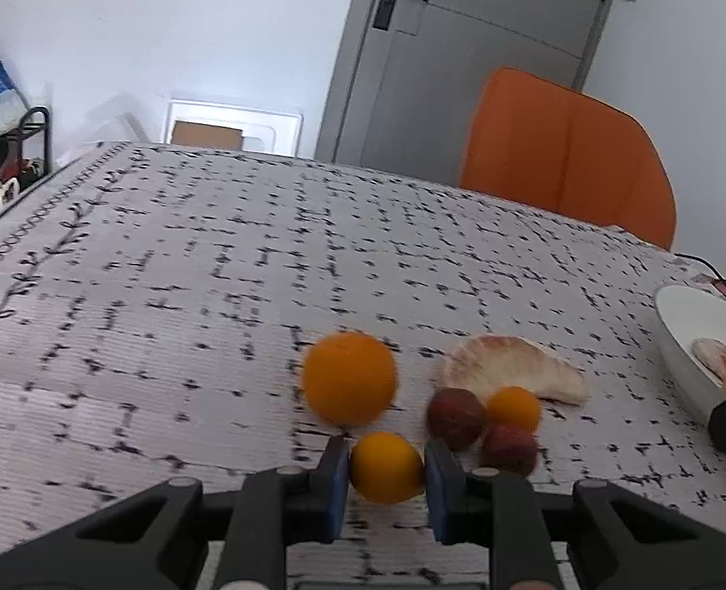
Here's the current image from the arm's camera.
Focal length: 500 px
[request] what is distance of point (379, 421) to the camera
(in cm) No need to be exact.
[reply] 20 cm.
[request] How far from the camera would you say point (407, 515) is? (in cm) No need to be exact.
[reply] 16 cm.
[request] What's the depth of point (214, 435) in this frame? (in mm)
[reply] 173 mm.
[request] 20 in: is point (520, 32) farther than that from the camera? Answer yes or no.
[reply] Yes.
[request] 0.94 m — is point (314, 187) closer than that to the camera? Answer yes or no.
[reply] Yes.
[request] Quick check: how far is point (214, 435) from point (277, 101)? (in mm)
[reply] 1566 mm.
